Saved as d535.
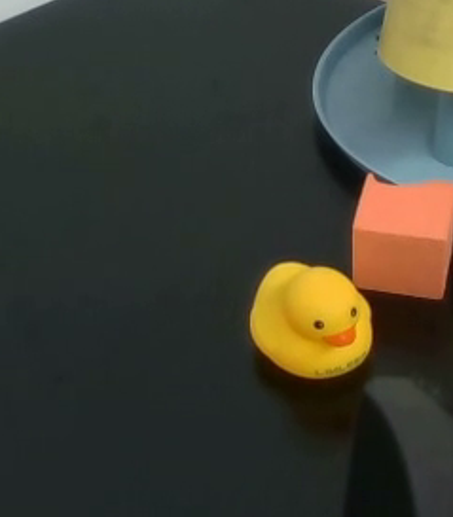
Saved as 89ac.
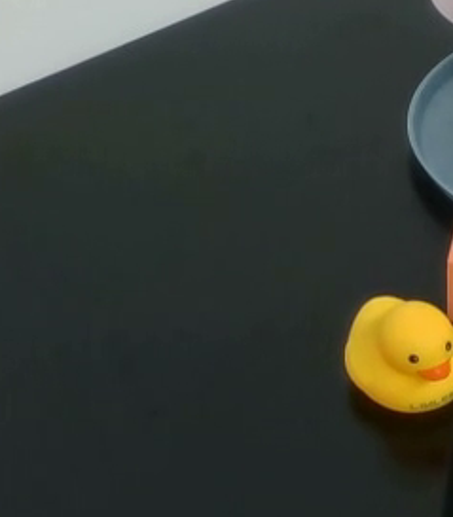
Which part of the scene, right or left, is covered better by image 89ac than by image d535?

left

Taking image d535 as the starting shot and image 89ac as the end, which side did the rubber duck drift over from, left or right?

left

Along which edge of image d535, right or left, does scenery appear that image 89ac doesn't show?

right

